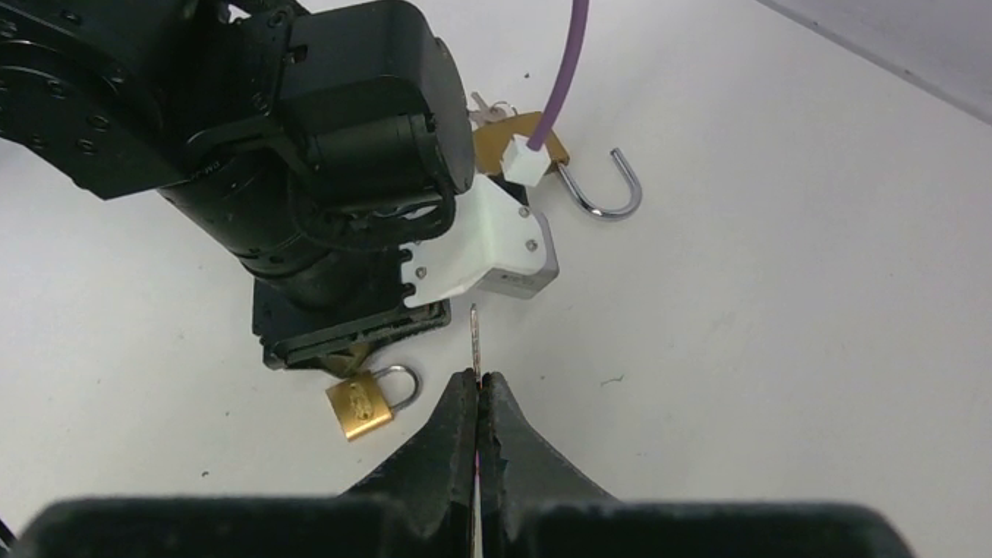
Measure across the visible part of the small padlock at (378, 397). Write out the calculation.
Real size ≈ 3.6 cm
Opposite edges: (366, 372), (389, 421)
Size in pixels = √((389 - 366)² + (421 - 372)²) = 54 px
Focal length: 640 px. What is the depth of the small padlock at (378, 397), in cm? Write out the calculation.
Depth = focal length · real size / size in pixels = 640 · 3.6 / 54 = 42.7 cm
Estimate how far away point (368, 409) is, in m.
0.391
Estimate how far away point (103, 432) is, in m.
0.395
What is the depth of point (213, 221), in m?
0.237
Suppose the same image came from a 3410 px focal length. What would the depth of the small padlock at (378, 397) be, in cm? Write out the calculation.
Depth = focal length · real size / size in pixels = 3410 · 3.6 / 54 = 227.3 cm
